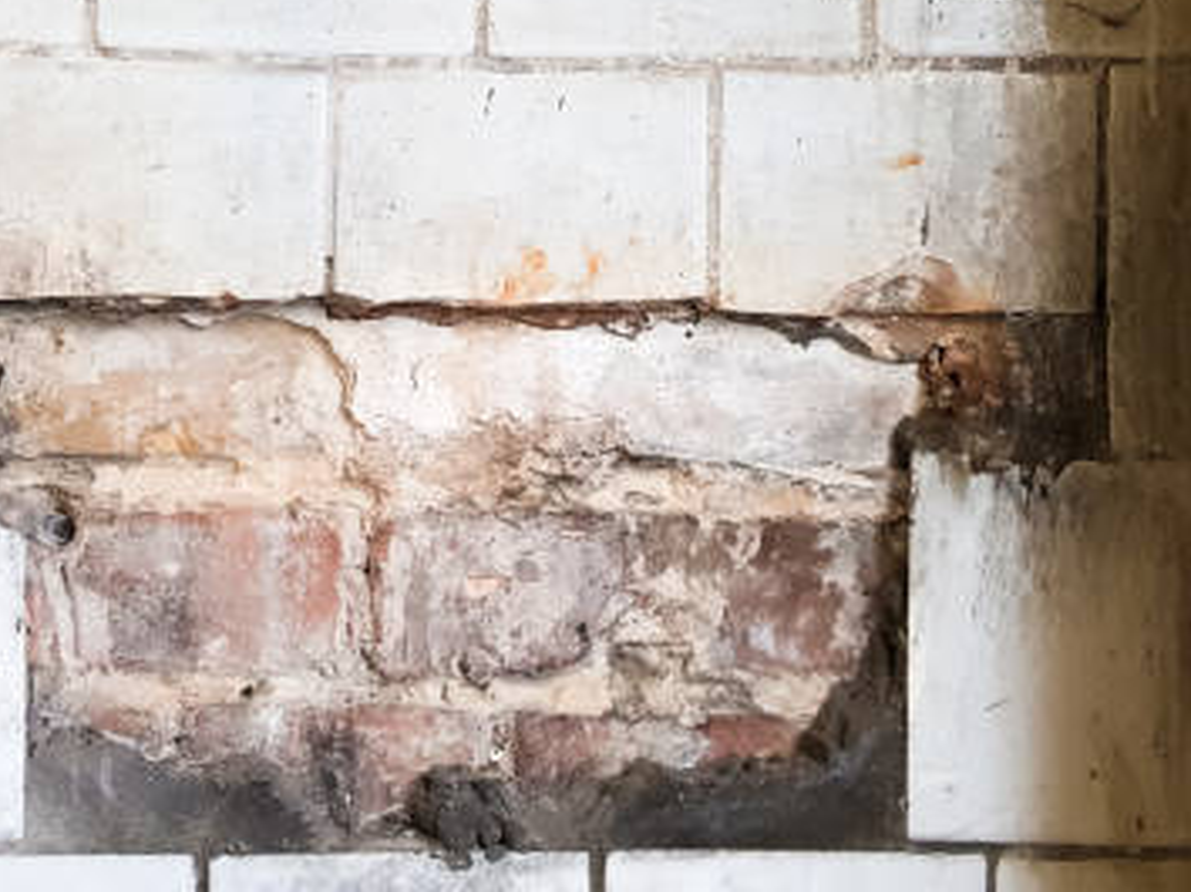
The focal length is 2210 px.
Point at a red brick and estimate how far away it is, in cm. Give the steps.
Position in the image: (206, 594)
Endpoints: (68, 594), (344, 590)
Size in pixels = sqrt((344 - 68)^2 + (594 - 590)^2) = 276 px
Real size ≈ 11.0 cm
Distance = focal length * real size / size in pixels = 2210 * 11.0 / 276 = 88.1 cm
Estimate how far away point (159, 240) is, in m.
0.871
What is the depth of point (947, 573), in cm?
87.7
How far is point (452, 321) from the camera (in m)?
0.879
